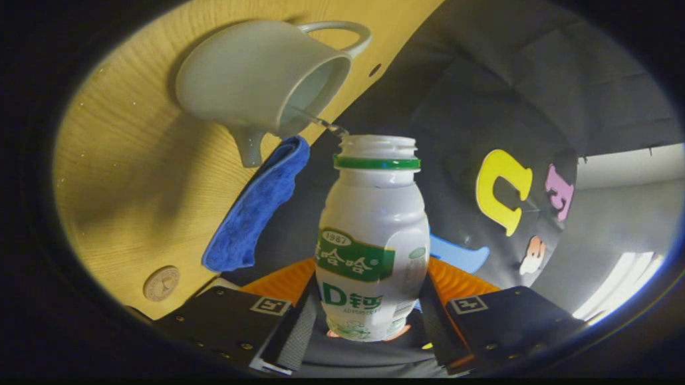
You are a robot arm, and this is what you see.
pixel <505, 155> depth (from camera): 0.477 m.
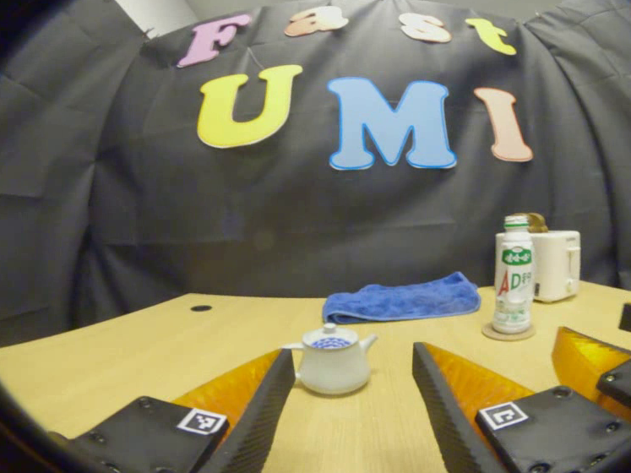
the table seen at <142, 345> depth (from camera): 0.372 m.
